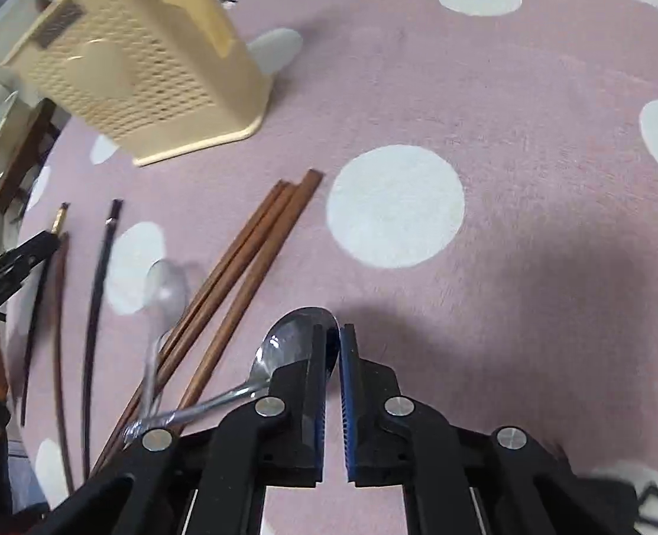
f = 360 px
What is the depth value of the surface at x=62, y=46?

13.9 centimetres

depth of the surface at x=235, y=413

7.9 centimetres

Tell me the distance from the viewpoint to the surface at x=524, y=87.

17.0 centimetres

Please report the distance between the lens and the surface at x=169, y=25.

14.4 centimetres

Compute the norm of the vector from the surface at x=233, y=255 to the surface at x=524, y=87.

19.3 centimetres

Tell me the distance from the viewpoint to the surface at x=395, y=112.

19.5 centimetres

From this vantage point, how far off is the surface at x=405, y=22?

22.1 centimetres

